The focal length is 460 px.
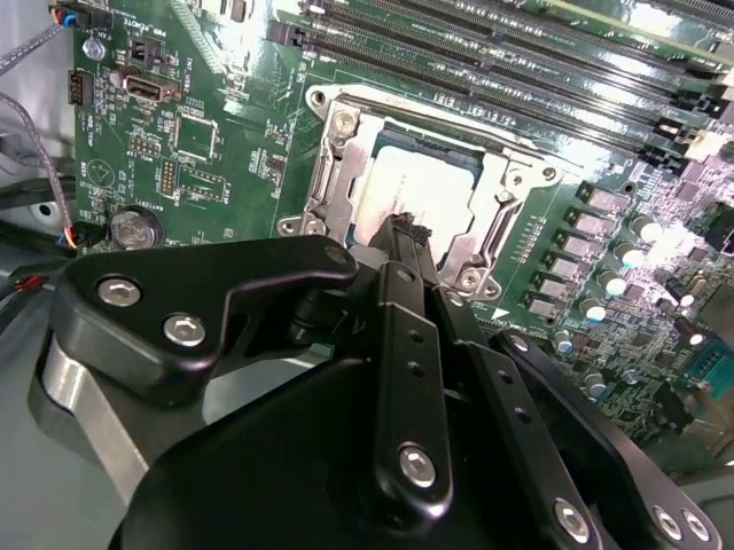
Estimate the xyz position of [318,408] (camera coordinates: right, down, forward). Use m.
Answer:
(-0.008, 0.022, 0.075)

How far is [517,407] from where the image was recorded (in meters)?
0.085

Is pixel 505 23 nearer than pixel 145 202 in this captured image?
Yes

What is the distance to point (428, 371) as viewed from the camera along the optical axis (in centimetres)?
8.4

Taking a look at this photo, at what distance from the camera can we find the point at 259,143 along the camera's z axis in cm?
18.4

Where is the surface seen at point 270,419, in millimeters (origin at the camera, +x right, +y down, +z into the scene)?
(-15, 22, 69)

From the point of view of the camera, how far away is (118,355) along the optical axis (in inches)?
2.65

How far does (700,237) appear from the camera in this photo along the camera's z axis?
0.605 feet

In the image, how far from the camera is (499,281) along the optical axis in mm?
202

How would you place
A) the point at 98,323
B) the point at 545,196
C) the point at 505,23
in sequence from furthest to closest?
the point at 545,196, the point at 505,23, the point at 98,323

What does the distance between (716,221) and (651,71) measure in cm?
6.9

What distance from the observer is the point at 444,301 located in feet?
0.395

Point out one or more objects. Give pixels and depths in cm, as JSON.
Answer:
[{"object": "silvery-grey square cpu", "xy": [419, 189], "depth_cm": 17.8}, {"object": "thin silver cpu cover", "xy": [334, 172], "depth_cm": 18.0}]

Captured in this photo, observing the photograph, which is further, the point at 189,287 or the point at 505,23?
the point at 505,23

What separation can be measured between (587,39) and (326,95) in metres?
0.094

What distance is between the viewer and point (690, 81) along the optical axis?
15.5 centimetres

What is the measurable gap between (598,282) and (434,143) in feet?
0.312

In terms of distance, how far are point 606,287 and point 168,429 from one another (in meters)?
0.180
